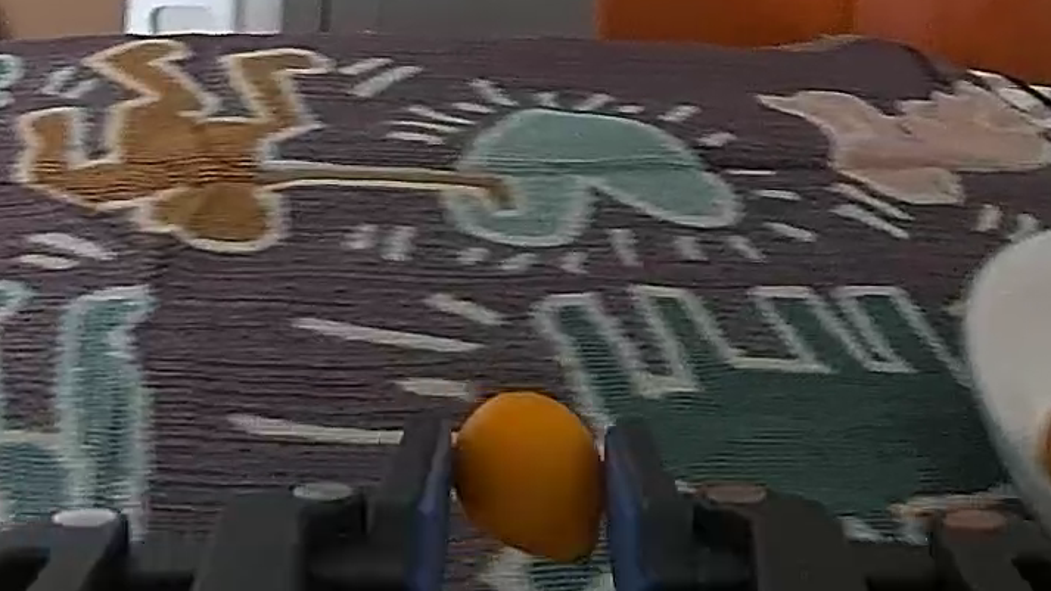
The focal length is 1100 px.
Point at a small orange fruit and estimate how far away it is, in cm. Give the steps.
Position in the image: (525, 453)
Opposite edges: (529, 391), (529, 553)
Apparent span = 553 - 391 = 162 px
True span: about 2.1 cm
Depth = focal length * true span / apparent span = 1100 * 2.1 / 162 = 14.3 cm
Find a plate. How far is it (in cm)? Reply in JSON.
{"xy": [1041, 307], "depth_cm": 34.0}
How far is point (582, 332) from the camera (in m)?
0.344
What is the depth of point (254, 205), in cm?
38.6
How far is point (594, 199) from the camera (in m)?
0.421
